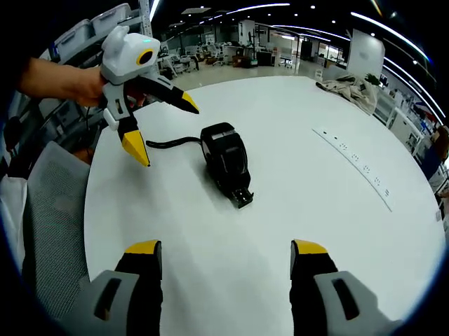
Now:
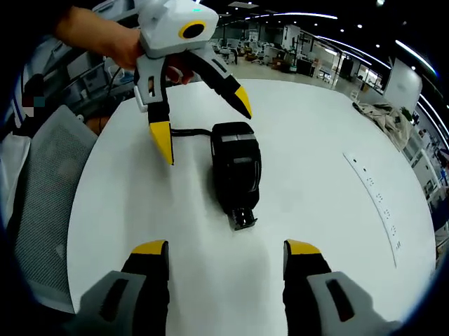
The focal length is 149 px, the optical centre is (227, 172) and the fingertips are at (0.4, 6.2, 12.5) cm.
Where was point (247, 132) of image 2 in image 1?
[229, 129]
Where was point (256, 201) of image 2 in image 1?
[248, 180]
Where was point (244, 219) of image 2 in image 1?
[243, 197]
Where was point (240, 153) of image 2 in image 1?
[228, 145]
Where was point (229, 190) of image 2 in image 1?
[226, 176]
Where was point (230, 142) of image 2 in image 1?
[218, 139]
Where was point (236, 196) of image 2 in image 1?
[232, 180]
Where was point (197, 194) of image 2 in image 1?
[199, 189]
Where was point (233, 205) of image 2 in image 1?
[232, 188]
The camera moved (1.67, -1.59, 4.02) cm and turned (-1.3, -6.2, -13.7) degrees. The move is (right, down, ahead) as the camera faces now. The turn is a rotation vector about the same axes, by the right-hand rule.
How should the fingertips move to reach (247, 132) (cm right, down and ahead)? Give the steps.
In image 1: (229, 129)
Lens distortion: small
With the camera's turn undone = (229, 129) rotated by (1.3, 6.2, 13.7) degrees = (256, 129)
Parallax in x = 256 − 247 = 9 px, too small to triangulate
Depth ≈ 14.0 cm
Right of the camera = (x − centre x) × depth ÷ focal length = (247 − 227) × 14.0 ÷ 149 = 1.9 cm
Down from the camera = (y − centre y) × depth ÷ focal length = (132 − 172) × 14.0 ÷ 149 = -3.8 cm
Offset = (right, down, depth) − fingertips = (1.9, -3.8, 14.0) − (0.4, 6.2, 12.5) = (1.5, -10.0, 1.5) cm
Between the fingers? no
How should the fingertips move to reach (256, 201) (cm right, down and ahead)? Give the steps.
In image 1: (248, 180)
Lens distortion: small
With the camera's turn undone = (248, 180) rotated by (1.3, 6.2, 13.7) degrees = (262, 184)
Parallax in y = 184 − 201 = -17 px
Pixels from centre = 184 − 172 = 12 px
Depth = (focal length × move down − pixels from centre × move ahead) ÷ parallax = (149 × (-1.59) − 12 × 4.02) ÷ (-17) = (-236.91 − 48.24) ÷ (-17) = -285.15 ÷ (-17) = 16.8 cm
Right of the camera = (x − centre x) × depth ÷ focal length = (256 − 227) × 16.8 ÷ 149 = 3.3 cm
Down from the camera = (y − centre y) × depth ÷ focal length = (201 − 172) × 16.8 ÷ 149 = 3.3 cm
Offset = (right, down, depth) − fingertips = (3.3, 3.3, 16.8) − (0.4, 6.2, 12.5) = (2.9, -2.9, 4.3) cm
Between the fingers? no
